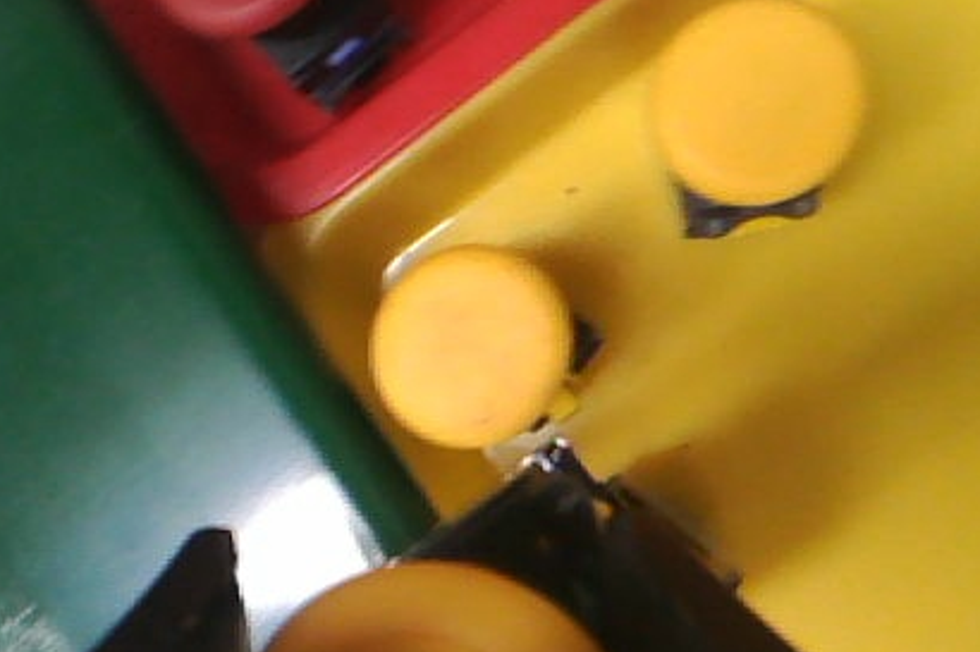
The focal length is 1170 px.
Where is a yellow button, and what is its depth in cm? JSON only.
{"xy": [758, 94], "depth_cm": 21.6}
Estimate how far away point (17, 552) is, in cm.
24.5
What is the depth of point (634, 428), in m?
0.29
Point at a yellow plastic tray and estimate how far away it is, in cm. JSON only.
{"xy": [911, 392], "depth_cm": 27.9}
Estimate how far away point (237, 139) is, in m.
0.29
